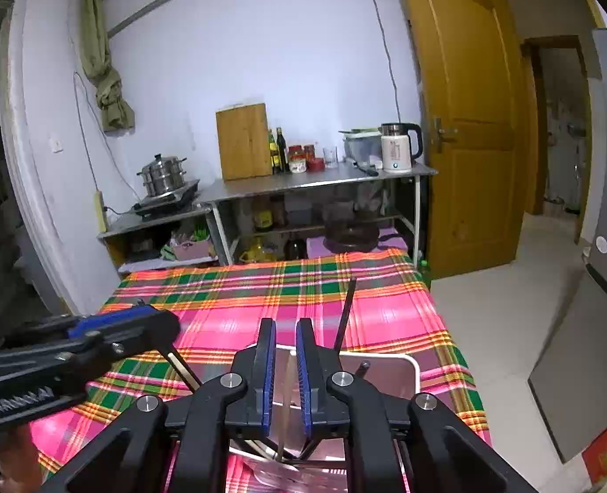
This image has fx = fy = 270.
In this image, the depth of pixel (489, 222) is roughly 142.0 cm.
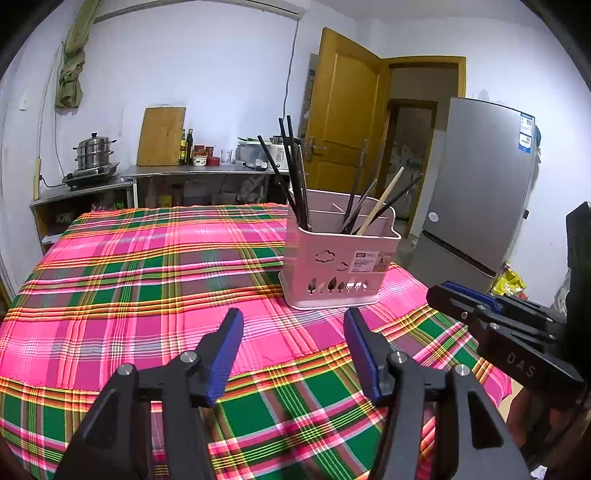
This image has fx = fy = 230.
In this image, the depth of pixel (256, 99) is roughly 146.7 cm.
